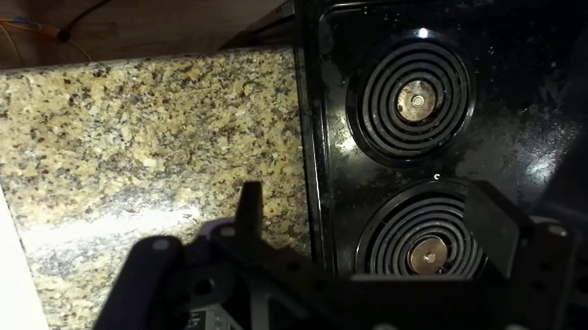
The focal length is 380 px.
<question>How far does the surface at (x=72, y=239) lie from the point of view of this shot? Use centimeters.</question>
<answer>54.1</answer>
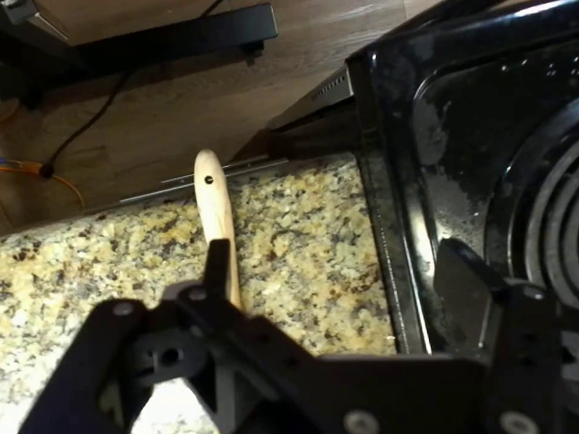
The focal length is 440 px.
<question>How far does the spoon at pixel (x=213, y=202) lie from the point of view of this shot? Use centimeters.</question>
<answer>31.1</answer>
